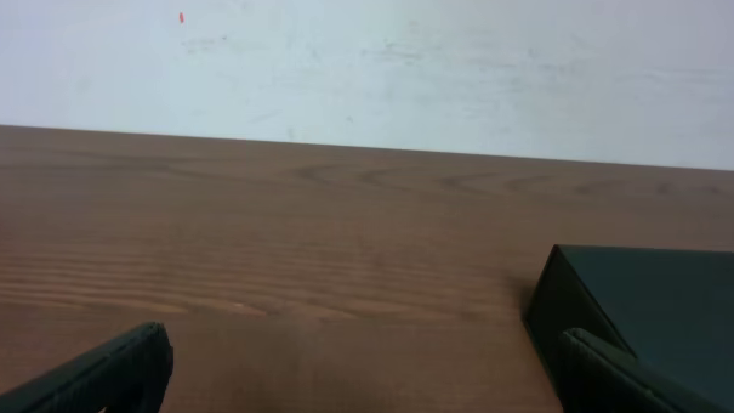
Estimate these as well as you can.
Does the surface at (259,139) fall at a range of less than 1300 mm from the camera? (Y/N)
Y

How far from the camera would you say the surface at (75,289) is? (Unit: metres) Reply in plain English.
From the lens, the surface at (75,289) is about 0.32 m away.

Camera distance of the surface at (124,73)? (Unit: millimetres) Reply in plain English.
The surface at (124,73) is at a depth of 537 mm.

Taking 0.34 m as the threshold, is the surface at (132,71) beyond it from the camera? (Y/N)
Y

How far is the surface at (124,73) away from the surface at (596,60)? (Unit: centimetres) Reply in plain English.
Between the surface at (124,73) and the surface at (596,60), the distance is 66 cm.

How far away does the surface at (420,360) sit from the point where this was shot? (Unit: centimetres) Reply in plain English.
Relative to the camera, the surface at (420,360) sits at a depth of 29 cm.

